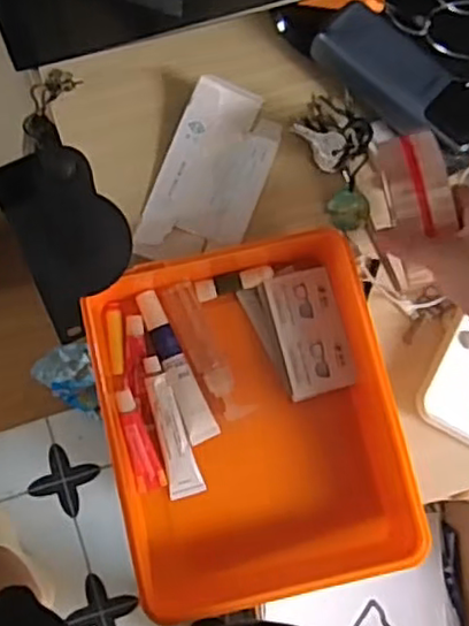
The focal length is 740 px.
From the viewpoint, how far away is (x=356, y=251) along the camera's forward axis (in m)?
0.64

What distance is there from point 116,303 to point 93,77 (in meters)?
0.20

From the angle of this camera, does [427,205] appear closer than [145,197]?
Yes

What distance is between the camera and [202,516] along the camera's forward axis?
60.8 cm

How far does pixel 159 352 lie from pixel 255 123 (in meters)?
0.22

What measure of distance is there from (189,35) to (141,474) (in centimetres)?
38.5

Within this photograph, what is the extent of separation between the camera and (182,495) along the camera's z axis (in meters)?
0.58

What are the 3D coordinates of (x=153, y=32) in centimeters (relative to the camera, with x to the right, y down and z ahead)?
(-7.0, -24.1, 62.7)

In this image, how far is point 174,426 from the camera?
580 mm

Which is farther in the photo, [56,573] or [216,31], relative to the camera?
[56,573]

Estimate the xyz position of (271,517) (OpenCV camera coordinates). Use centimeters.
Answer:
(3.0, 17.1, 62.6)

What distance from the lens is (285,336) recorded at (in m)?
0.60

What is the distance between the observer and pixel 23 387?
132.6 cm

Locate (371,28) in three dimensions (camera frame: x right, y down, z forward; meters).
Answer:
(0.115, -0.240, 0.631)

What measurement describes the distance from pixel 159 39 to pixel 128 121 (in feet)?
0.26

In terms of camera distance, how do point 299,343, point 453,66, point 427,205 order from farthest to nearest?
point 453,66 > point 299,343 > point 427,205

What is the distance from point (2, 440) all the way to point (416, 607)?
740mm

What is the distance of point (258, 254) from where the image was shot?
0.61 m

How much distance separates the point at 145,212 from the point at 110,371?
0.14 m

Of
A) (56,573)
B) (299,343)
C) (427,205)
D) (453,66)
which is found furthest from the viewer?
(56,573)

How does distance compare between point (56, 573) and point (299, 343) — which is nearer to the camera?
point (299, 343)

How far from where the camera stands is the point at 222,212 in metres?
0.63

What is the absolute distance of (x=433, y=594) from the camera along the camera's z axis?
120.9 cm
